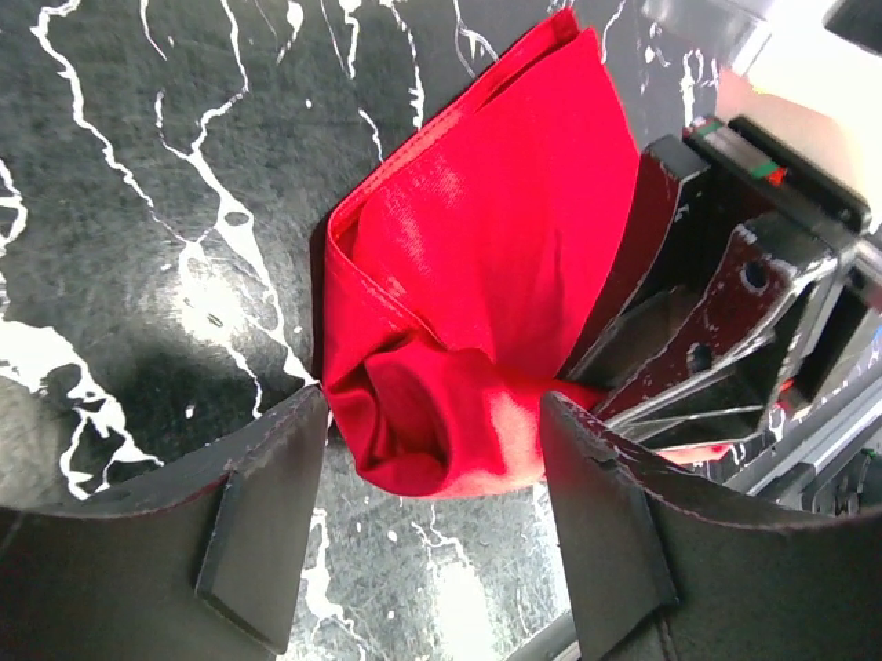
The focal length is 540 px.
Measured along the approach axis, the fingertips are short of the red napkin at pixel (470, 255) by 7.5cm.
Compared with the fingertips, the red napkin at pixel (470, 255) sits off to the side by 1.2cm to the right.
